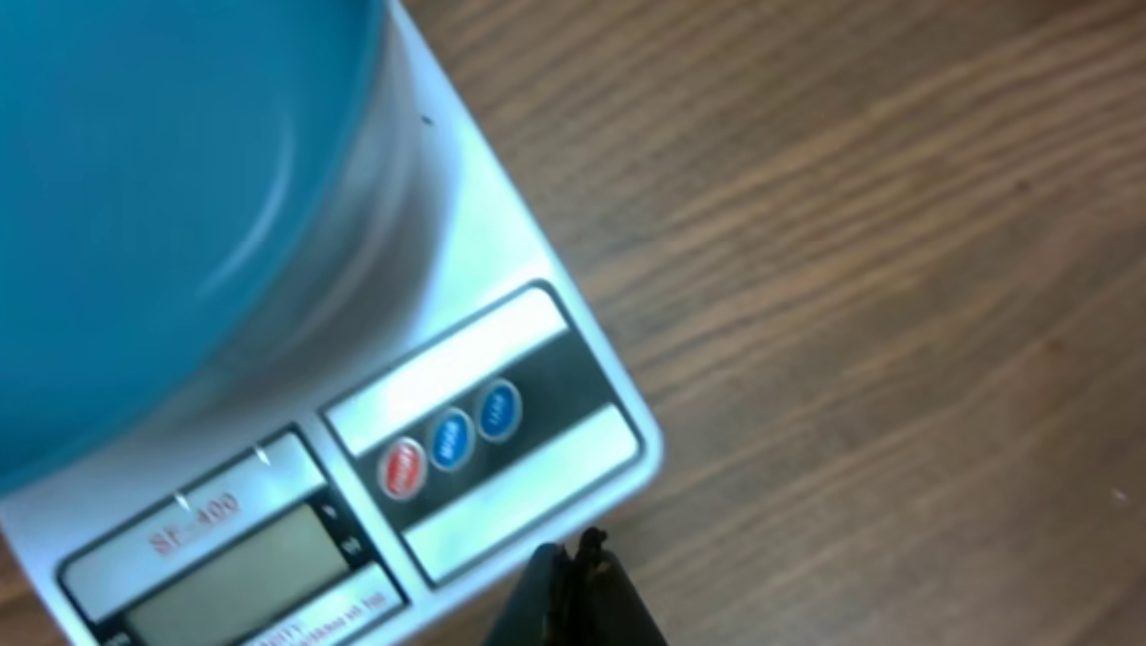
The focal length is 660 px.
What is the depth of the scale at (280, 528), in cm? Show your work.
Physical size ≈ 15.1 cm
Opposite edges: (19, 561), (537, 232)
Apparent size = sqrt((537 - 19)^2 + (561 - 232)^2) = 614 px
Distance = focal length * physical size / apparent size = 660 * 15.1 / 614 = 16.2 cm
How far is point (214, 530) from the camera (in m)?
0.16
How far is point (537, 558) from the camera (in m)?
0.09
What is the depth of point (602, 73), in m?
0.20
